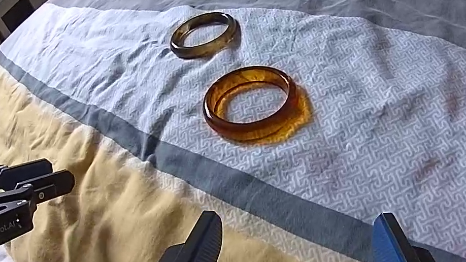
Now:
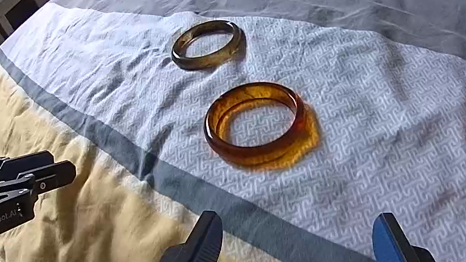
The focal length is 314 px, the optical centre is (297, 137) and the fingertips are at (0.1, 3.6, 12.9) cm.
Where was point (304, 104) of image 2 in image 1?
[296, 85]
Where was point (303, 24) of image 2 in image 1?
[294, 13]
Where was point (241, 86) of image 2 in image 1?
[236, 71]
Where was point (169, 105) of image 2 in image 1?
[169, 91]
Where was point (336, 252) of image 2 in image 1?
[328, 216]
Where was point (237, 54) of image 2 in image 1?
[233, 42]
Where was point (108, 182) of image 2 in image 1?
[112, 164]
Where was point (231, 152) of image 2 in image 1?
[228, 129]
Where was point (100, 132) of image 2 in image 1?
[103, 119]
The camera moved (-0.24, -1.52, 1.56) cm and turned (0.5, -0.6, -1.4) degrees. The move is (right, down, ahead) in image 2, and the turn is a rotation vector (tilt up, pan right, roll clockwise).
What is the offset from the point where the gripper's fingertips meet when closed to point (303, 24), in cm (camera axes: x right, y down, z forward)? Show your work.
In image 1: (294, 13)
Lens distortion: small
Corrected for the turn = (294, 13) rotated by (-0.5, 0.6, 1.4) degrees = (300, 16)
Shift in y = 16 - 24 = -8 px, too small to triangulate
Depth: about 29.5 cm
Right of the camera: about 0.6 cm
Down from the camera: about -11.2 cm
From the fingertips = (right, down, depth) - fingertips = (0.6, -11.2, 29.5) - (0.1, 3.6, 12.9) = (0.5, -14.8, 16.6) cm
Between the fingers? no
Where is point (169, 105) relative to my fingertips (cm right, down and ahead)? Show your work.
In image 1: (169, 91)
Lens distortion: too large to triangulate
Depth: about 26.0 cm
Right of the camera: about -11.3 cm
Down from the camera: about -2.9 cm
From the fingertips = (right, down, depth) - fingertips = (-11.3, -2.9, 26.0) - (0.1, 3.6, 12.9) = (-11.4, -6.5, 13.1) cm
Between the fingers? no
